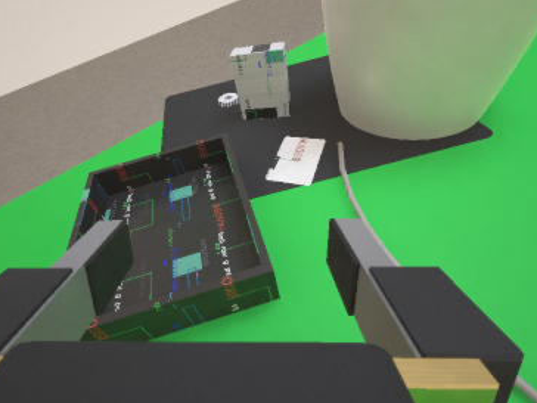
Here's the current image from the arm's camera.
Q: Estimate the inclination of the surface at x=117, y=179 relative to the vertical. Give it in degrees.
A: approximately 0°
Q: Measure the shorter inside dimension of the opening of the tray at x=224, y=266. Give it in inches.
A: approximately 6.1 inches
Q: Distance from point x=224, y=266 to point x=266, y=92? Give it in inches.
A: approximately 10.1 inches
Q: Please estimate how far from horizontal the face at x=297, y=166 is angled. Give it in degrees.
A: approximately 0°
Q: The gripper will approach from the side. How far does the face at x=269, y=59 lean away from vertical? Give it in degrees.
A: approximately 1°
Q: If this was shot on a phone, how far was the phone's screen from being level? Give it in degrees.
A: approximately 43°
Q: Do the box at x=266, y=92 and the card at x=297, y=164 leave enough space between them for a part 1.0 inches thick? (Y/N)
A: Y
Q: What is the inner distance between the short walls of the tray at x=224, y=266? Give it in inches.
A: approximately 7.1 inches
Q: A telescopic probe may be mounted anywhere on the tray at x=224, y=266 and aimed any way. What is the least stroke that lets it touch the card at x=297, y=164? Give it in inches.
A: approximately 1.1 inches
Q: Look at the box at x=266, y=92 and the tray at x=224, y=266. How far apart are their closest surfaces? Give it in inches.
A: approximately 3.8 inches
